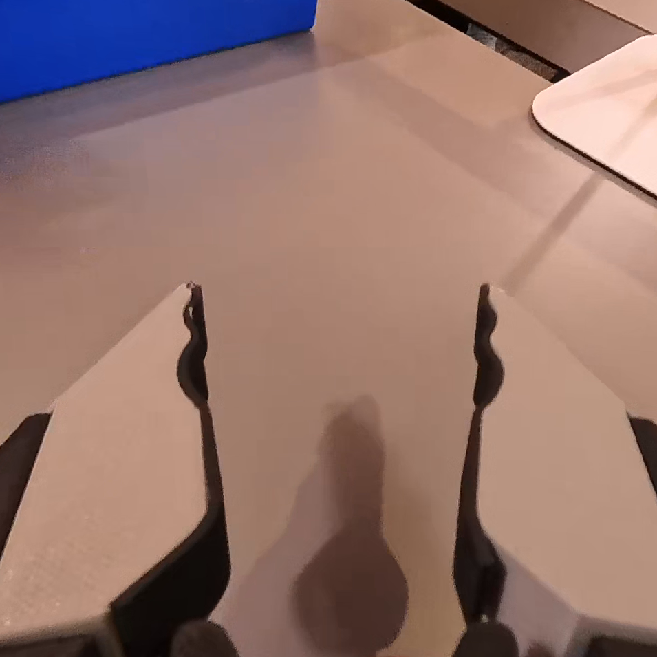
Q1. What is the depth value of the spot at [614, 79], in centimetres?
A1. ~33.8 centimetres

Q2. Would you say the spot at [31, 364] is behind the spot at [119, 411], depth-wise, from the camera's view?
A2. yes

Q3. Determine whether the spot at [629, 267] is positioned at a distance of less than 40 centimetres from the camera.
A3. yes

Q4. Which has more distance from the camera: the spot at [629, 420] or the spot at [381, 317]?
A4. the spot at [381, 317]

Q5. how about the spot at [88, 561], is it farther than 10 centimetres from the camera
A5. no

